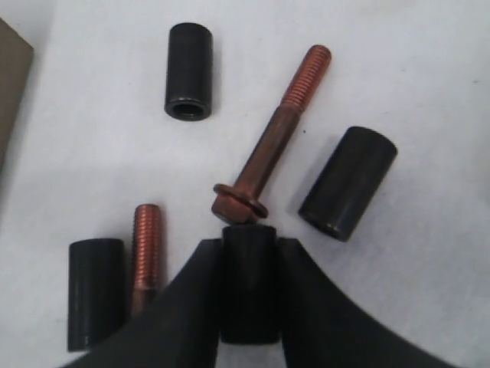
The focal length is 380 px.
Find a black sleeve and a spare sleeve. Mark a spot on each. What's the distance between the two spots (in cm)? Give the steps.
Black sleeve: at (249, 295), depth ≈ 10.5 cm
Spare sleeve: at (347, 182), depth ≈ 11.3 cm
Gap in the image plane ≈ 4.3 cm
Depth gap = 11.3 - 10.5 = 0.8 cm
Distance = √(gap in the image plane² + depth gap²) = √(4.3² + 0.8²) = 4.4 cm
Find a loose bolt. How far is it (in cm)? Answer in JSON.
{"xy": [269, 146], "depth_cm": 12.4}
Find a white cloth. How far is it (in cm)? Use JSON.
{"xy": [429, 92], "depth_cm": 13.0}
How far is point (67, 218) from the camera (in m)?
0.142
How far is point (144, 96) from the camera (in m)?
0.151
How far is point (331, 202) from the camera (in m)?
0.112
